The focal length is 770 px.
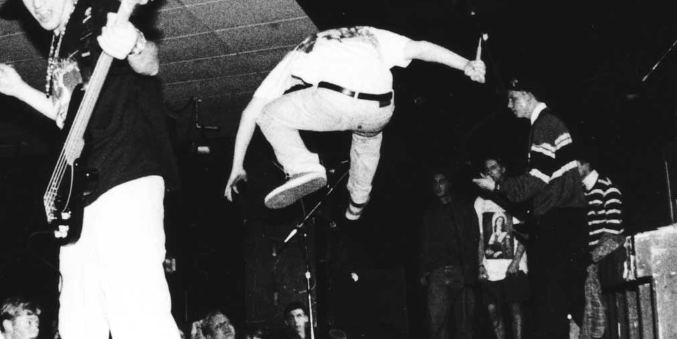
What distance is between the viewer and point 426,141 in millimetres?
9620

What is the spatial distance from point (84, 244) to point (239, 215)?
7937mm

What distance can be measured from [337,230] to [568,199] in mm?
4896

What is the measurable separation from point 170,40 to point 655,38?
4.88 metres

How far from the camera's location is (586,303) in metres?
3.97

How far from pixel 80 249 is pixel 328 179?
2804mm

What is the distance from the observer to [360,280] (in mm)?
9390

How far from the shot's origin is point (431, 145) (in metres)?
9.61

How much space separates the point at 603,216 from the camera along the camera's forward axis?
5436 millimetres

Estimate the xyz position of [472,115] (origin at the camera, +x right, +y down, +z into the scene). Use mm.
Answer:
(1555, -623, 9467)

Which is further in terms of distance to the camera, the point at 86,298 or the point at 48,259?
the point at 48,259

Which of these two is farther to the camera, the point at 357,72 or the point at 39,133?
the point at 357,72

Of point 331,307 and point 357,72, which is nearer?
point 357,72

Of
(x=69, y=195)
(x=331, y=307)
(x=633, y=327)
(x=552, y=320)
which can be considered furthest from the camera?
(x=331, y=307)

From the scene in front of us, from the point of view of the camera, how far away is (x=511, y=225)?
7.67m

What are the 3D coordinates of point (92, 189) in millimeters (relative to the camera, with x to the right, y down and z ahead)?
(-804, 62, 2449)

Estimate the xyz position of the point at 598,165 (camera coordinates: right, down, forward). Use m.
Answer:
(2.88, -0.02, 9.11)

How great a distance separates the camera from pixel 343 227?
31.6 feet

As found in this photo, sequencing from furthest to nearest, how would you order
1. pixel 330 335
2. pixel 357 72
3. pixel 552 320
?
pixel 330 335
pixel 552 320
pixel 357 72

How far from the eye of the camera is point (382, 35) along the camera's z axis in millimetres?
4115

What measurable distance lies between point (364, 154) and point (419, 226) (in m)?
5.35

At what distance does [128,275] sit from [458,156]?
698cm

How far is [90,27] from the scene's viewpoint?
2.56m
